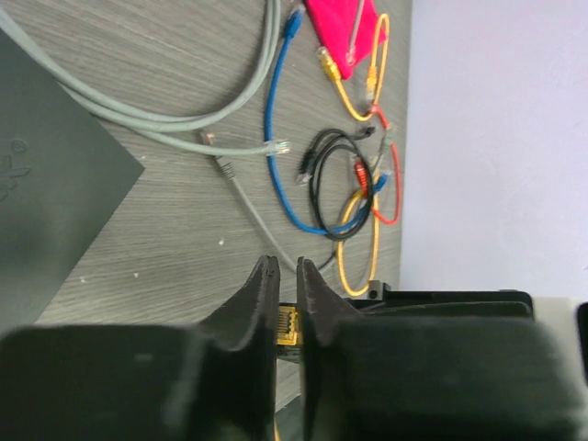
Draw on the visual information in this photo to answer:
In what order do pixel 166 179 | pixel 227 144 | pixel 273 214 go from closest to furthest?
pixel 166 179 → pixel 227 144 → pixel 273 214

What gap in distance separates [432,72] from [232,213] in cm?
61.2

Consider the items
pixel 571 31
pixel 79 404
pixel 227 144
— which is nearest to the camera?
pixel 79 404

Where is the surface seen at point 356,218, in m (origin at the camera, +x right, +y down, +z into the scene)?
(0.082, -0.006, 0.488)

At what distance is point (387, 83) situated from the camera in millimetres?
620

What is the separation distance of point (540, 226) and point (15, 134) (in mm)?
736

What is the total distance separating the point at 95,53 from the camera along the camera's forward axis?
0.208 meters

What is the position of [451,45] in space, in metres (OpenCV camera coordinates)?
(0.311, -0.352, 0.710)

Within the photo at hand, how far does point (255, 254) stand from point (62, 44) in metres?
0.215

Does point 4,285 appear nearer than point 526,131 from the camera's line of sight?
Yes

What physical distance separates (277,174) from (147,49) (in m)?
0.158

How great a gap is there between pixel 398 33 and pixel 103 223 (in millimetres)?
646

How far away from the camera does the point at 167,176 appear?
0.837ft

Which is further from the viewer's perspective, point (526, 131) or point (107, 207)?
point (526, 131)

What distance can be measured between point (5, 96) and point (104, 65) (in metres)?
0.072

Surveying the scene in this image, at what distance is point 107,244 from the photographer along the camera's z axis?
22.0 cm

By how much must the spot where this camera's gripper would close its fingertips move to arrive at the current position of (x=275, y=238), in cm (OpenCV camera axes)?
(-1.7, -0.2, 21.8)

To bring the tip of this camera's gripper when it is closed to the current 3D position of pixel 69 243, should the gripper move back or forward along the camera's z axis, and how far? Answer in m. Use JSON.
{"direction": "forward", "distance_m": 0.030}

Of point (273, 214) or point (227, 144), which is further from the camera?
point (273, 214)

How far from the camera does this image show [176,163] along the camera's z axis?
26.1 centimetres

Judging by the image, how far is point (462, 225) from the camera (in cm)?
70.2

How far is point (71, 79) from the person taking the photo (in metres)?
0.187

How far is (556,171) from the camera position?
0.620 metres

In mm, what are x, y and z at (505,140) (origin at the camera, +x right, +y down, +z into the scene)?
(390, -152, 661)

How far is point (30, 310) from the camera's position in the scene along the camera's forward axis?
166 mm

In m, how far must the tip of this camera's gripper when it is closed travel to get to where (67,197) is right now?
0.117

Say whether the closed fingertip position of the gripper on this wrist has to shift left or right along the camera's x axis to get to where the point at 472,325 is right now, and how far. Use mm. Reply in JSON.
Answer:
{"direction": "right", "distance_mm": 21}
